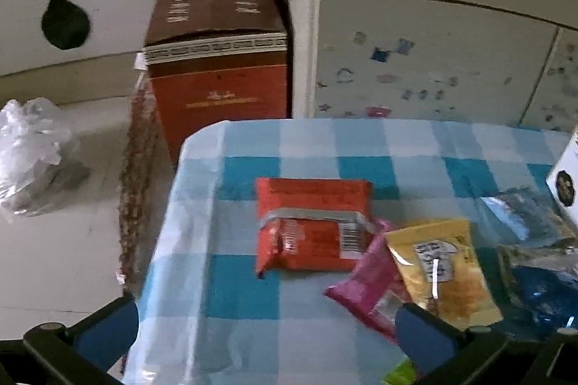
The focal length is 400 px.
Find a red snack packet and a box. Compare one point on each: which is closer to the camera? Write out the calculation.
Red snack packet: pixel (313, 223), depth ≈ 30.2 cm
Box: pixel (215, 48), depth ≈ 53.3 cm
Compare the depths: 30.2 < 53.3
Closer to the camera: red snack packet
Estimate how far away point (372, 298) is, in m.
0.265
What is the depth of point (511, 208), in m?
0.304
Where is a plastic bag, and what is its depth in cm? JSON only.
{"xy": [27, 150], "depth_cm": 61.8}
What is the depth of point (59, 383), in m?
0.071
